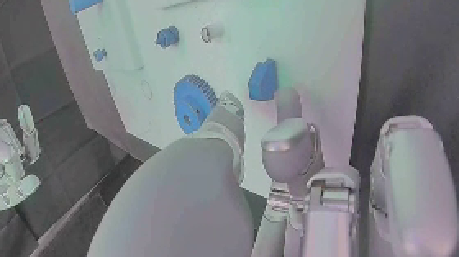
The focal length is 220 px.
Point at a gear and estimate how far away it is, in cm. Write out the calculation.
Location: (194, 97)
Edges: (177, 116), (208, 85)
Size in pixels = √((208 - 177)² + (116 - 85)²) = 44 px
Actual size ≈ 4.2 cm
Depth = focal length × actual size / size in pixels = 220 × 4.2 / 44 = 21.0 cm
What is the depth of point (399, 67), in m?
0.106
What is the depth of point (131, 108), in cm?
33.3
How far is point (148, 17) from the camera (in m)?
0.195
